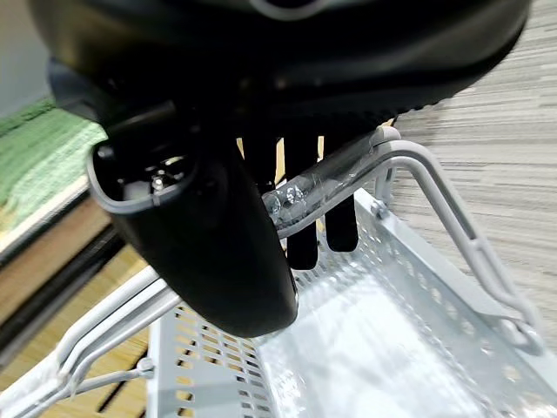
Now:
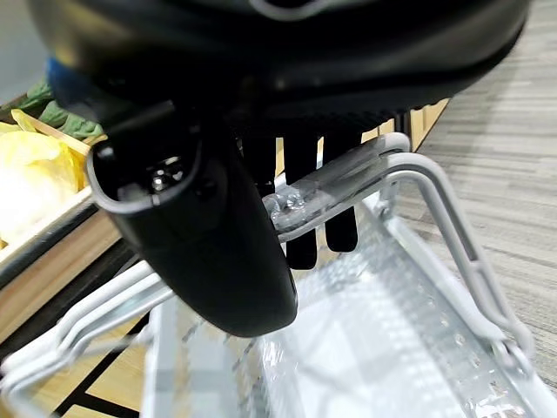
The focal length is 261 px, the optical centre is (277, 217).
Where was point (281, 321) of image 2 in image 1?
on the gripper
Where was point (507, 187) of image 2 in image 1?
hidden
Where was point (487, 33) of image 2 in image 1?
on the gripper
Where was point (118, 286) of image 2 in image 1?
moved
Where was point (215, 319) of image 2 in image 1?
on the gripper
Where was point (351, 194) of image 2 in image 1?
moved
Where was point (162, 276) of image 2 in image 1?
on the gripper
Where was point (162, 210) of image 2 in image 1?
on the gripper
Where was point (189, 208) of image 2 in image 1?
on the gripper
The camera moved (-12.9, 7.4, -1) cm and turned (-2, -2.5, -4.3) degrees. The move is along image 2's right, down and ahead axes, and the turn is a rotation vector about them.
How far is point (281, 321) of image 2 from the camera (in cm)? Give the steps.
In image 1: it moves with the camera, so can't triangulate
Depth ~ 8.2 cm
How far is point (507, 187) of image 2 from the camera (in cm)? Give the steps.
In image 1: hidden, so can't triangulate
Depth ~ 88.7 cm
